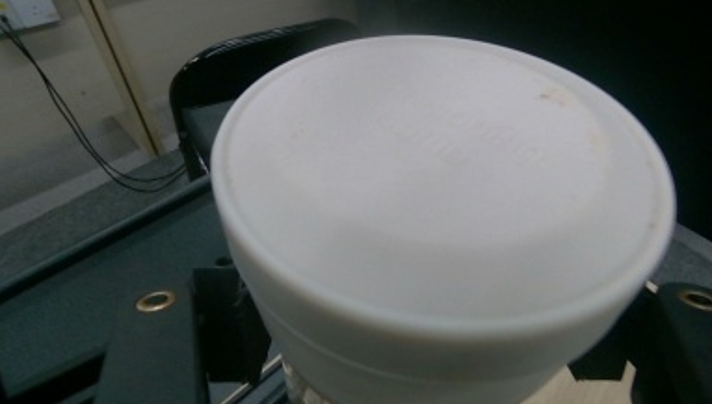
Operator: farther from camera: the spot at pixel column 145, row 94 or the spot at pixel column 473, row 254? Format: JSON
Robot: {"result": "spot at pixel column 145, row 94"}
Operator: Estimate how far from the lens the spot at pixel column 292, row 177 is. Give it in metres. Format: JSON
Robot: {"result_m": 0.072}
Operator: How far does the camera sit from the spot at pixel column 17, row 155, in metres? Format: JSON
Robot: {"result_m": 1.264}
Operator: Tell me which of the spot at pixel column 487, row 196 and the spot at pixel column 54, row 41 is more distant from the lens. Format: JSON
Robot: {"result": "spot at pixel column 54, row 41"}
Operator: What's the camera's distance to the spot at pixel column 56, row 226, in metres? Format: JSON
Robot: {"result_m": 1.313}
